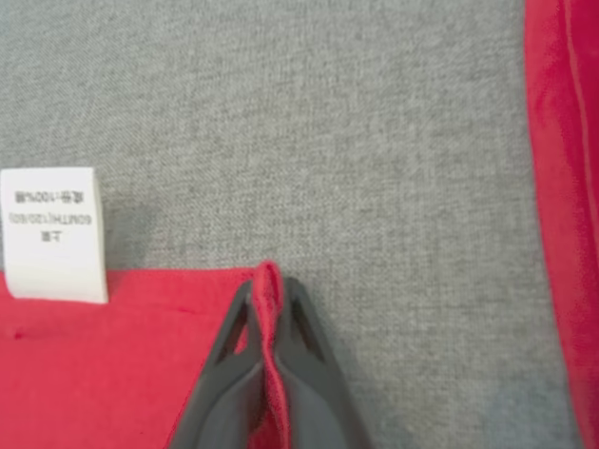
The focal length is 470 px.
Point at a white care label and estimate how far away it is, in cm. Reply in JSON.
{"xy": [48, 196], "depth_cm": 10.2}
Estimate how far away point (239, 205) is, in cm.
10.9
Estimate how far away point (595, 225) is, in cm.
7.4
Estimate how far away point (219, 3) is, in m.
0.134
